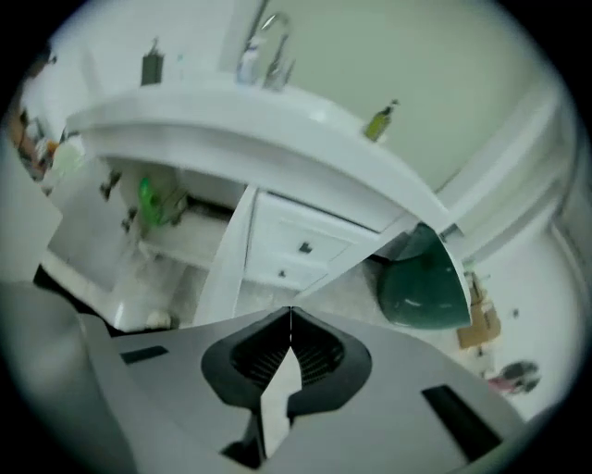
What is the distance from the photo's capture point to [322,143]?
0.15m

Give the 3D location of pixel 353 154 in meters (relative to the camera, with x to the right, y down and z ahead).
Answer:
(0.075, -0.103, 0.155)

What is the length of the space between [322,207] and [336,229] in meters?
0.06

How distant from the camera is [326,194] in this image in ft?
0.78

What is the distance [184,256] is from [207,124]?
614 millimetres

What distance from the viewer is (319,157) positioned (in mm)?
164

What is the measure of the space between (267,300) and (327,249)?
55.1 cm

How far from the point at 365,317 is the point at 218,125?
3.707ft

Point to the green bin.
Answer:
(425,282)

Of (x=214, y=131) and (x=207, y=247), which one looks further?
(x=207, y=247)

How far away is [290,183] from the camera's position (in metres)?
0.23

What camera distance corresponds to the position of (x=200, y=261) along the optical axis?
55.8cm

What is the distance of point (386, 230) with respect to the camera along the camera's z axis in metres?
0.29

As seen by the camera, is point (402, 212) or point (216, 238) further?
point (216, 238)

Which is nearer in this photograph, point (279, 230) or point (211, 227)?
point (279, 230)

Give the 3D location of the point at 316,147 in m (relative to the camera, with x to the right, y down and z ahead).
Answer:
(0.028, -0.107, 0.154)

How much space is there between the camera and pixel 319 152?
0.16 meters

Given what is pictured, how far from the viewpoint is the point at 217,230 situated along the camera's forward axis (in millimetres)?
670
